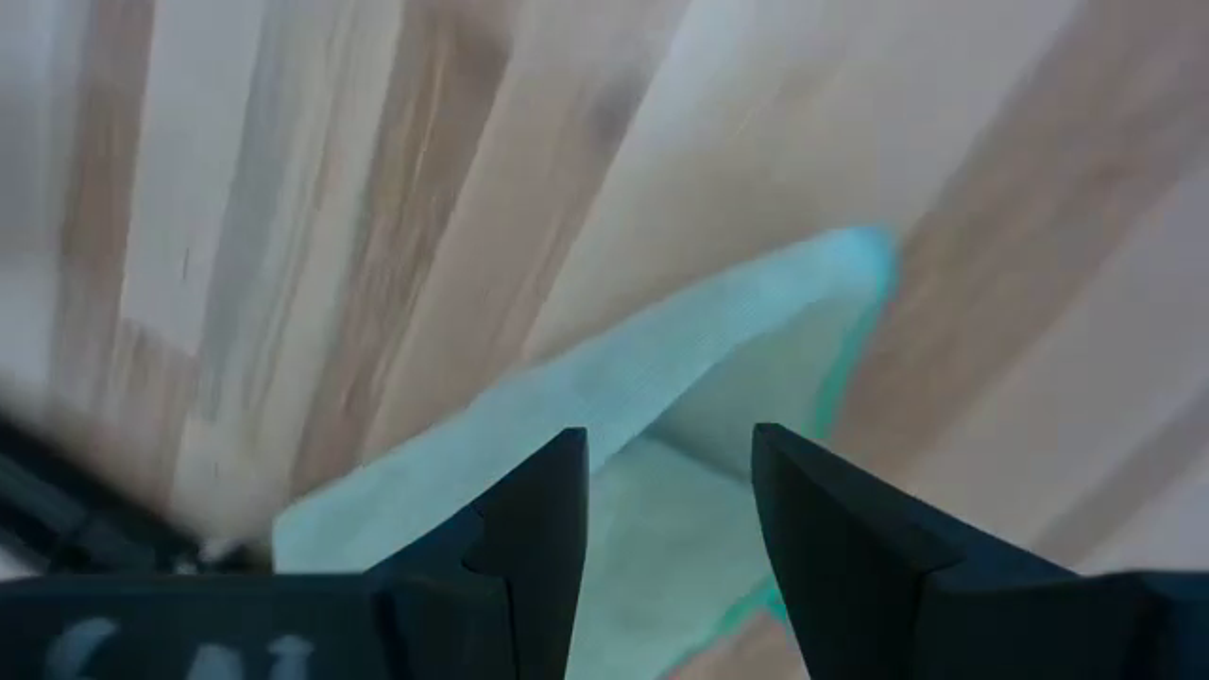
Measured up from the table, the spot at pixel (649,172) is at 0 centimetres.
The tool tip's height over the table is 10 centimetres.
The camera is 19 centimetres above the table.
